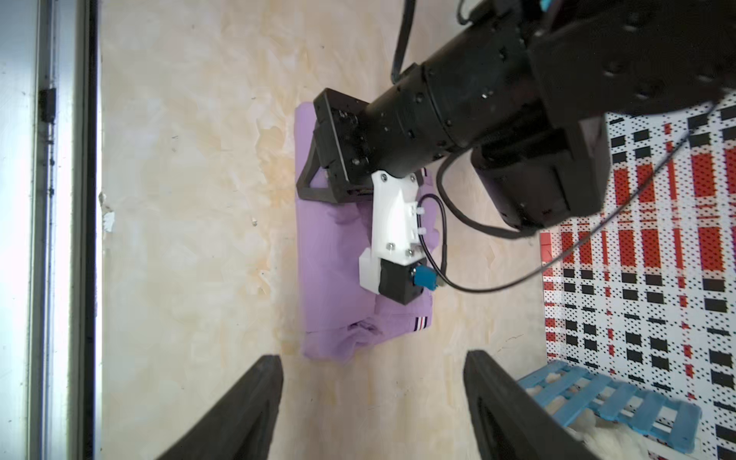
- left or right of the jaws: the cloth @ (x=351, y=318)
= left
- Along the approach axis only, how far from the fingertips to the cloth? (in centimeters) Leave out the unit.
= 14.7
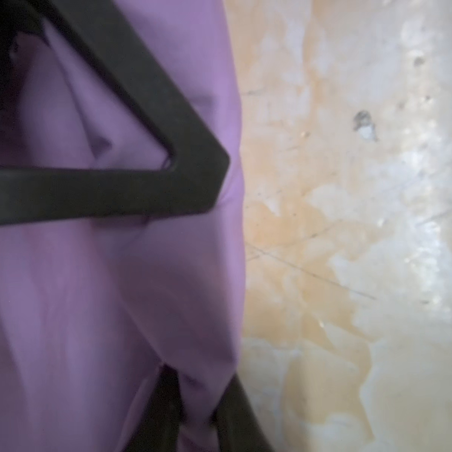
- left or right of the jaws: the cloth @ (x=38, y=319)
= left
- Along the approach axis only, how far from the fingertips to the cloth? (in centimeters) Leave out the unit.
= 2.5
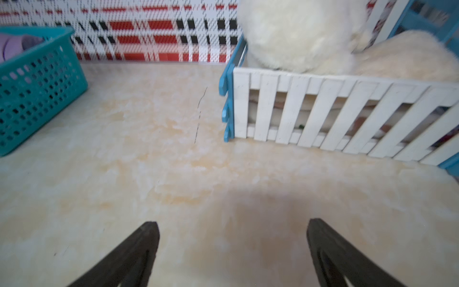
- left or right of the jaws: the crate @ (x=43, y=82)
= left
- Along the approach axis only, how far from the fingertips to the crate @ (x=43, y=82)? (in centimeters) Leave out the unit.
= 24.2
